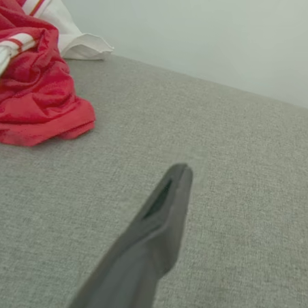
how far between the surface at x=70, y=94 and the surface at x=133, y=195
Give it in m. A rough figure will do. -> 0.11m
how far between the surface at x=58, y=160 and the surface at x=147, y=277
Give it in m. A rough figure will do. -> 0.19m
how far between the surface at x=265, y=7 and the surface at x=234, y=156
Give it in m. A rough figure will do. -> 0.36m
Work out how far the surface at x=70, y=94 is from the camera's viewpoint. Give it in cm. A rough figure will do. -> 29cm
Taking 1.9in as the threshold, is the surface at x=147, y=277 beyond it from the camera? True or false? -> True
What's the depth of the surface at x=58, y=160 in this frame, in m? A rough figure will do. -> 0.25m
